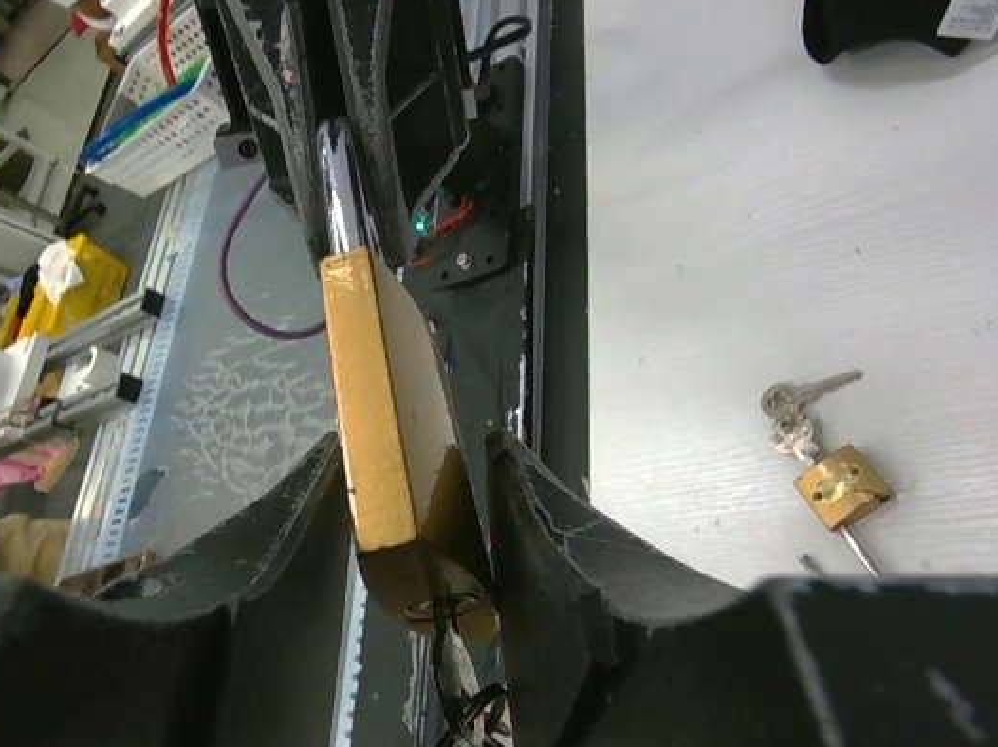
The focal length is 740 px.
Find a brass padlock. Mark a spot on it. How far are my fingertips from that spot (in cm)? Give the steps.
Where the fingertips would meet: pixel (419, 444), depth ≈ 14.9 cm
Brass padlock: pixel (843, 490), depth ≈ 31.1 cm
Forward = object depth - fingertip depth = 31.1 - 14.9 = 16.2 cm
Right of the fingertips ≈ 17.7 cm
Down from the fingertips ≈ 3.8 cm
Total distance = sqrt(forward^2 + right^2 + down^2) = sqrt(16.2^2 + 17.7^2 + 3.8^2) = 24.3 cm
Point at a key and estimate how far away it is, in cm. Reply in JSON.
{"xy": [784, 400], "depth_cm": 35.0}
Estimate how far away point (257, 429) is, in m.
0.63
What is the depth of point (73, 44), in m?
4.86
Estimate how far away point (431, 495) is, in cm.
11.0
